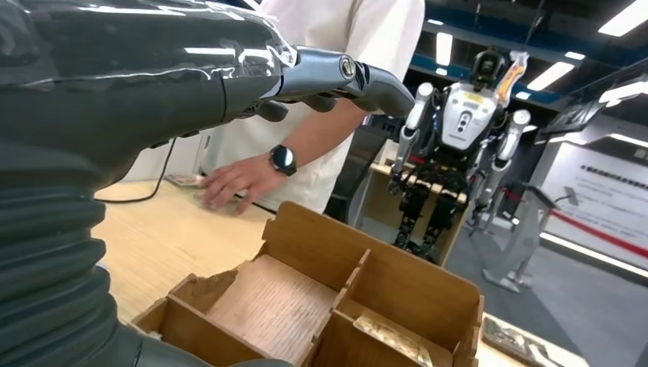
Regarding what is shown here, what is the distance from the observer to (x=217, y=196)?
588mm

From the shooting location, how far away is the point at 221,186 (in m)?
0.582

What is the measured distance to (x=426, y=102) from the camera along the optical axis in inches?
80.91
